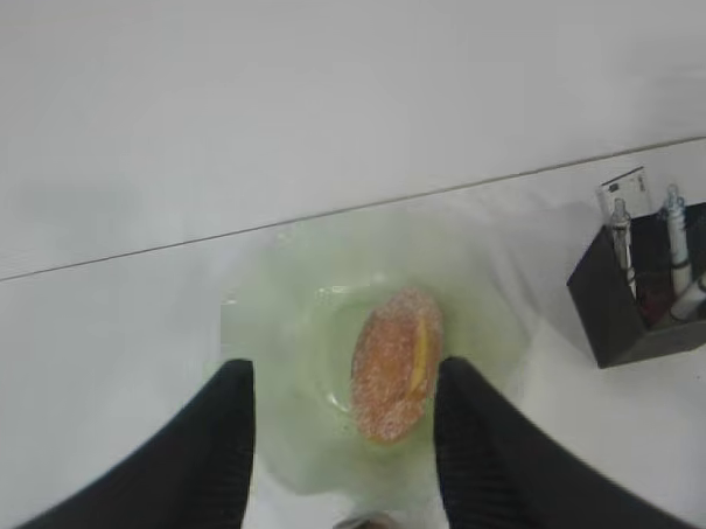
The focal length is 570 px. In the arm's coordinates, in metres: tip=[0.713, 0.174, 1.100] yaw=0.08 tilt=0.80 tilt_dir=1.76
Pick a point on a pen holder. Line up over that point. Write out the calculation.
Pen holder: at (619, 320)
Going straight down, the gripper lands at: (387, 478)
Error right in the image ~ 0.152 m
Error up in the image ~ 0.092 m
Image right, in the arm's axes = (cos(yaw), sin(yaw)) = (cos(0.08), sin(0.08)) = (0.997, 0.080)
Image up, in the arm's axes = (-sin(yaw), cos(yaw)) = (-0.080, 0.997)
Move = error right * image right + error up * image up = 0.152 * (0.997, 0.080) + 0.092 * (-0.080, 0.997) = (0.144, 0.104) m
Target = tip + move = (0.713, 0.174) + (0.144, 0.104) = (0.857, 0.278) m
Distance to move = sqrt(0.144**2 + 0.104**2) = 0.178 m
Already lined up (within 0.02 m)? 0.178 >= 0.02, so no
